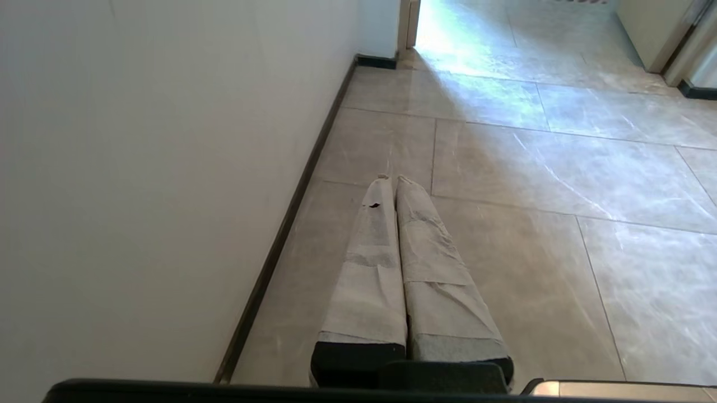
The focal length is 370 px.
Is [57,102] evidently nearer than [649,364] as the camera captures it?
Yes

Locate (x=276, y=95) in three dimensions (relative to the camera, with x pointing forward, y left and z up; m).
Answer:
(0.773, 0.171, 0.237)

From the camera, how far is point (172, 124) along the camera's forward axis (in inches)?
17.76

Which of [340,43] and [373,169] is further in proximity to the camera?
[340,43]

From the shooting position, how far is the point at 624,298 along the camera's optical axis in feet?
2.712

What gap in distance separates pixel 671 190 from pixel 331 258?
1.037m

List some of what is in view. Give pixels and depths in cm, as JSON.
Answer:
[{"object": "floor", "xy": [531, 168], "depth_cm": 114.5}]

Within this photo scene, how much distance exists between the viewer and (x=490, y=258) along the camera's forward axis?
902 mm

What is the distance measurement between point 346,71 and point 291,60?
666mm

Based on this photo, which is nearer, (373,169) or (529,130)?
(373,169)

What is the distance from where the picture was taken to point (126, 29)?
0.361 metres

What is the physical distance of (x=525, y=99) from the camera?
1.434 meters

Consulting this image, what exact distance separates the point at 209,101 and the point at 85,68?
8.12 inches

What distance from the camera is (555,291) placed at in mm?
838

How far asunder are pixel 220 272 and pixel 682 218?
3.945 ft

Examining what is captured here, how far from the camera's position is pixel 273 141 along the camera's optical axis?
796mm

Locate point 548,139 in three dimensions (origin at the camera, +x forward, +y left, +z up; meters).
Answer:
(1.251, -0.659, 0.234)

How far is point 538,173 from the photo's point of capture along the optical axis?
1.128 metres
